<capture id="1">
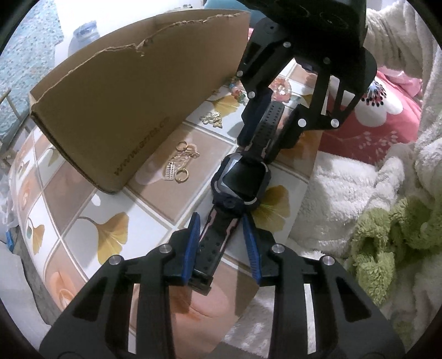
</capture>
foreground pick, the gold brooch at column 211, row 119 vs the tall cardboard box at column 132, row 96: The tall cardboard box
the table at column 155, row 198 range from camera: 14.0 centimeters
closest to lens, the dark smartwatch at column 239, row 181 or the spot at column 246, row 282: The spot at column 246, row 282
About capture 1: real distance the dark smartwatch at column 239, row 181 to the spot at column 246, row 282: 7.9 centimeters
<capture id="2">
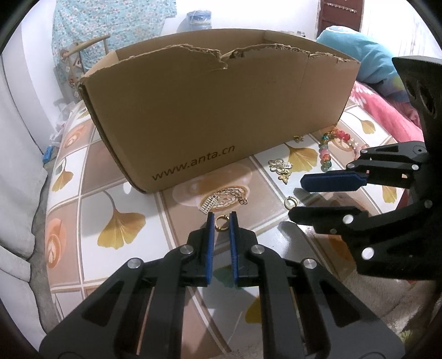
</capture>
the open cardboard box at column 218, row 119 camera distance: 11.8 centimeters
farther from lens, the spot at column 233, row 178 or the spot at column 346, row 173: The spot at column 233, row 178
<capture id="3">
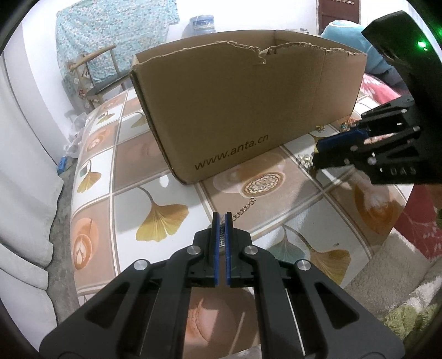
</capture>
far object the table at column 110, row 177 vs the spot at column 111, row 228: The table at column 110, row 177
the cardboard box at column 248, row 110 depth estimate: 12.5 centimeters
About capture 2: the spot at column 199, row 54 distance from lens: 7.4 centimeters
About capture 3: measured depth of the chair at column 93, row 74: 107.4 centimeters
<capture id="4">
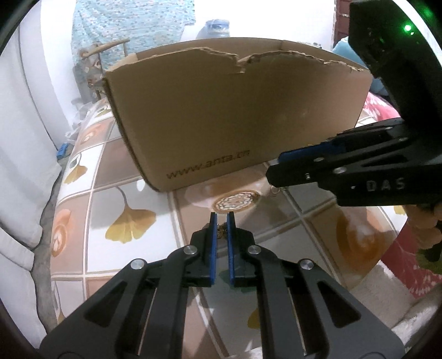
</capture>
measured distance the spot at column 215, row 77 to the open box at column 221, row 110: 2.5 centimeters
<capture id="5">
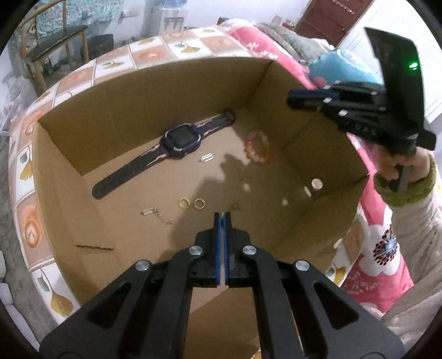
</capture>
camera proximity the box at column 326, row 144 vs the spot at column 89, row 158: The spot at column 89, row 158
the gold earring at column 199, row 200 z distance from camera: 20.3 centimeters
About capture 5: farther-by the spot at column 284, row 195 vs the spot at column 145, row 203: 6.4 centimeters
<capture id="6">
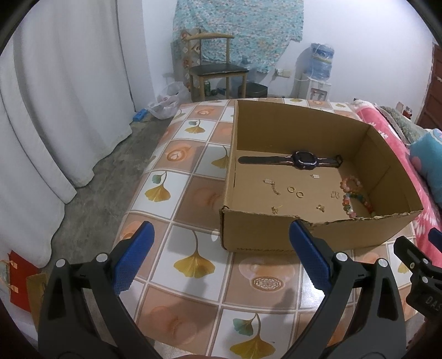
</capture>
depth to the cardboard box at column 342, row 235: 14.5 centimeters
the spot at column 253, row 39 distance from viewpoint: 128.1 centimeters
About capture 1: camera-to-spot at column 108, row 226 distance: 12.4 centimeters
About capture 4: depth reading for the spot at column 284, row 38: 153.5 centimeters
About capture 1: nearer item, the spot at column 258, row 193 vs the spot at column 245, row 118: The spot at column 258, row 193
